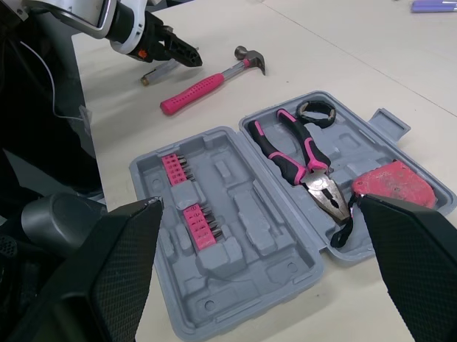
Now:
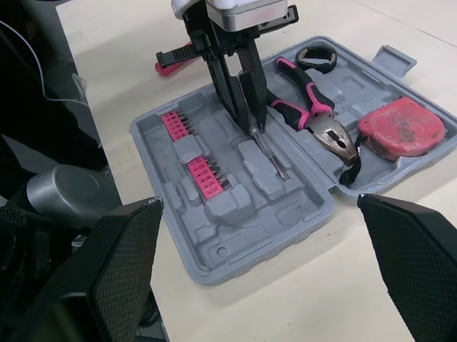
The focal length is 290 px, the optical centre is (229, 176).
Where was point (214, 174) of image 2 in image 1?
[208, 224]
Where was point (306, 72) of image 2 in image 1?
[305, 126]
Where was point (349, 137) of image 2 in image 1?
[343, 196]
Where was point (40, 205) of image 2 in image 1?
[33, 233]
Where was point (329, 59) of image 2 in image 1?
[329, 114]
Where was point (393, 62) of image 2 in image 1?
[389, 126]
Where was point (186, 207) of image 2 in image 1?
[178, 256]
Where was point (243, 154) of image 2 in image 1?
[239, 206]
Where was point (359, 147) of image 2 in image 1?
[352, 208]
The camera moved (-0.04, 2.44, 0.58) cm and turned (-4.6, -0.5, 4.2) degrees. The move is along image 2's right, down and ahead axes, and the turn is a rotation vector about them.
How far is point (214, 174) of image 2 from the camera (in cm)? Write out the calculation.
In image 1: (208, 224)
Lens distortion: small
With the camera's turn undone = (208, 224) rotated by (4.6, 0.5, -4.2) degrees = (213, 202)
Disparity in y = 202 − 174 = 28 px
Pixels from centre = 202 − 176 = 26 px
Depth = (focal length × move down − pixels from centre × move ahead) / disparity = (290 × 2.44 − 26 × 0.58) / 28 = (707.6 − 15.08) / 28 = 692.52 / 28 = 24.7 cm
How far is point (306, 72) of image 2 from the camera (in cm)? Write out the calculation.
In image 1: (305, 126)
Lens distortion: small
With the camera's turn undone = (305, 126) rotated by (4.6, 0.5, -4.2) degrees = (304, 96)
Disparity in y = 96 − 72 = 24 px
Pixels from centre = 96 − 176 = -80 px
Depth = (focal length × move down − pixels from centre × move ahead) / disparity = (290 × 2.44 − (-80) × 0.58) / 24 = (707.6 − (-46.4)) / 24 = 754 / 24 = 31.4 cm
